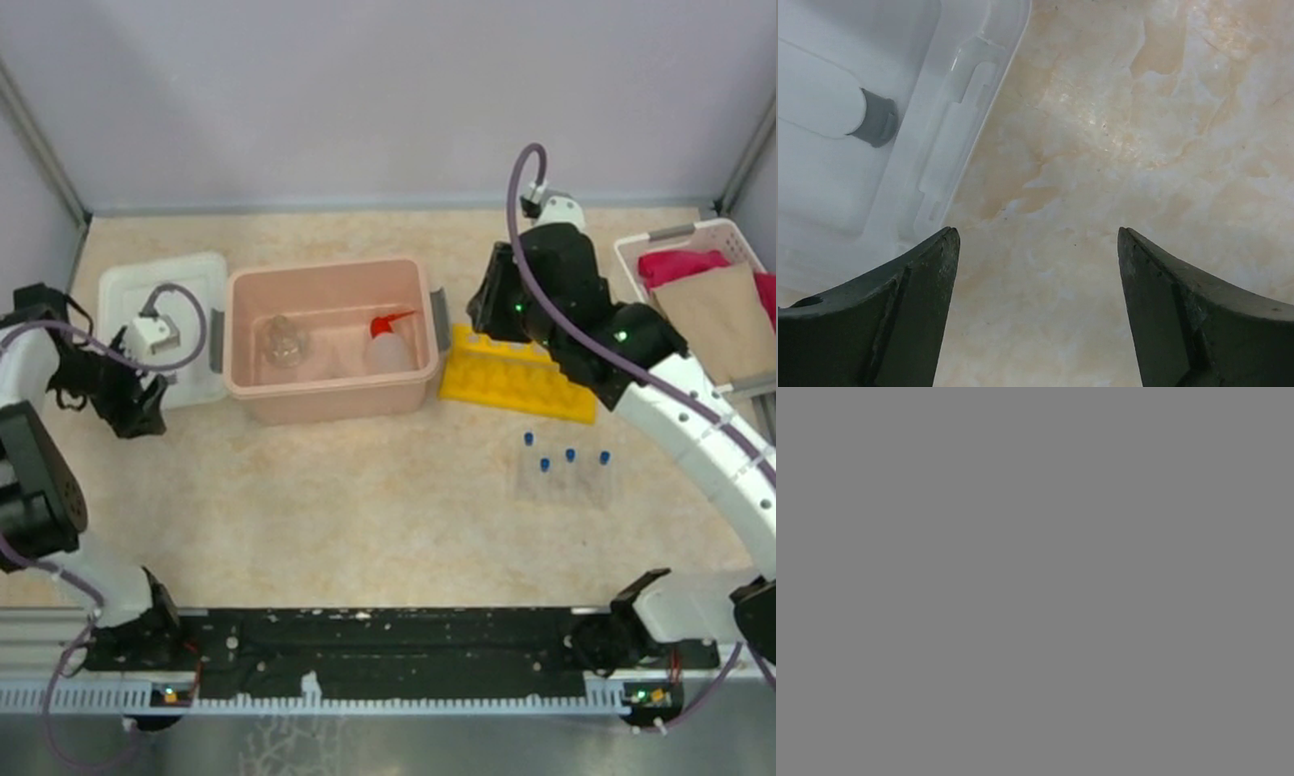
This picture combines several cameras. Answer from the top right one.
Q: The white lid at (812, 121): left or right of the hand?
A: Left
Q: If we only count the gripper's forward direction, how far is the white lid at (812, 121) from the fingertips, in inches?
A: 2.8 in
